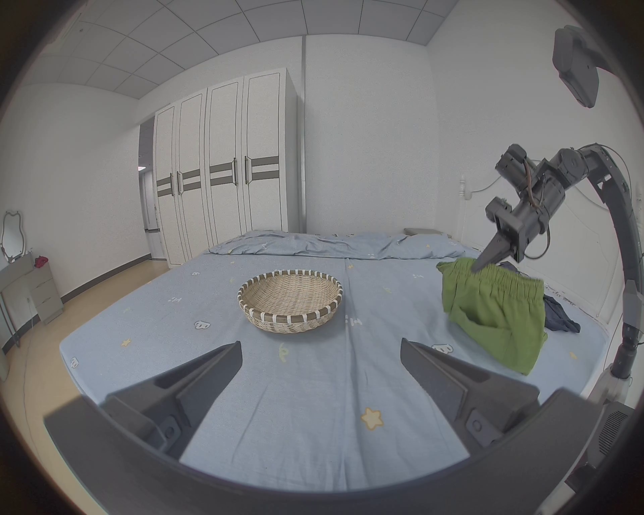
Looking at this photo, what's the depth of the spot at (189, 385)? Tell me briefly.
About 0.04 m from the camera.

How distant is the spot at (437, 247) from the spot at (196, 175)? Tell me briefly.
Close to 2.05 m.

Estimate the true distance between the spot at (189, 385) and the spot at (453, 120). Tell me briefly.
My estimate is 2.23 m.

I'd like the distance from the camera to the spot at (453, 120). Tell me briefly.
Close to 1.16 m.

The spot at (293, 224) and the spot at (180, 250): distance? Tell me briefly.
Around 1.32 m, point to point.

